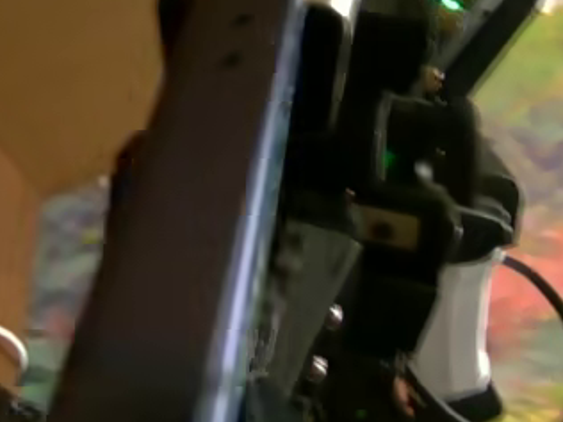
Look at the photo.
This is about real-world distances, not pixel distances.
The distance separating the point at 319,225 and the point at 6,56 is roughly 790 mm.
The front-to-back separation from the point at 52,32 back to the point at 551,34 is 233 mm.
From the camera's viewpoint, the closer of the point at 6,56 and the point at 439,102 is the point at 439,102.
The camera depth at the point at 307,284 is 141 mm.
